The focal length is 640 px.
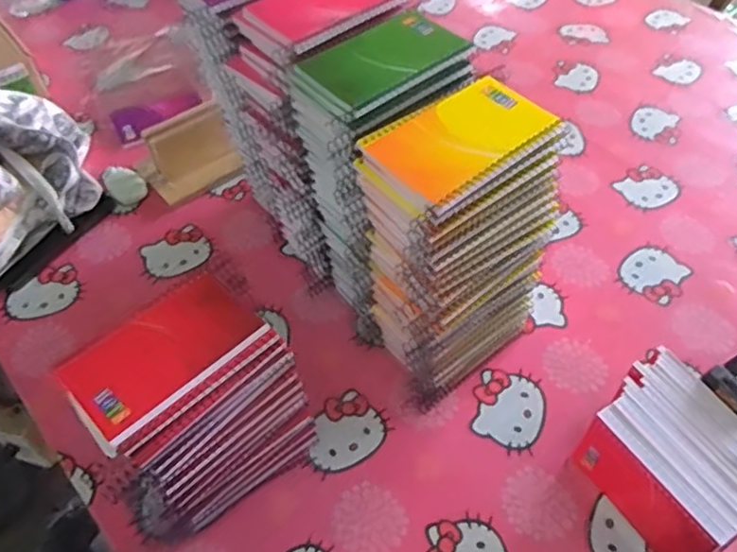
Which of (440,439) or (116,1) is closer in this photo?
(440,439)

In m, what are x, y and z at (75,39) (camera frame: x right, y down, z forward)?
(-0.498, -0.404, 1.119)

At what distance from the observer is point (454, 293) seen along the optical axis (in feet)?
1.671

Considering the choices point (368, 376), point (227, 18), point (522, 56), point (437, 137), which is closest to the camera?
point (437, 137)

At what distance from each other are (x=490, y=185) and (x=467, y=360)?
22.7 centimetres

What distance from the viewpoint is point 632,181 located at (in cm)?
83.0

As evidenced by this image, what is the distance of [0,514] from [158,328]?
48.19 inches

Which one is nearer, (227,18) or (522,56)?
(227,18)

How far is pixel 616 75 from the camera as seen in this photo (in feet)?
3.221

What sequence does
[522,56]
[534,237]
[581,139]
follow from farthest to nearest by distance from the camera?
[522,56]
[581,139]
[534,237]

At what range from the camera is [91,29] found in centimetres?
112.8

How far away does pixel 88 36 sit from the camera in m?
1.125

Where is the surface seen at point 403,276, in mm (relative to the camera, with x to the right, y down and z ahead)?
(25, 0, 456)

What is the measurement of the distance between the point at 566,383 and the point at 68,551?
2.971 feet

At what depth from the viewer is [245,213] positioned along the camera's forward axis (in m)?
0.823

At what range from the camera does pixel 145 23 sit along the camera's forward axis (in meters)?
1.170

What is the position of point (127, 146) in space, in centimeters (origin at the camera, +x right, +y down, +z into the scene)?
(-33.9, -18.3, 92.1)

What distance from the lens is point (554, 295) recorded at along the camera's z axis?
0.713m

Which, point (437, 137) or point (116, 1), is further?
point (116, 1)

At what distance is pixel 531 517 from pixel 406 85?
0.389m

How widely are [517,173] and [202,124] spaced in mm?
515

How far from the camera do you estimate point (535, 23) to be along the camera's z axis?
1.090 meters

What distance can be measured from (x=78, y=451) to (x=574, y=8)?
1.040 metres
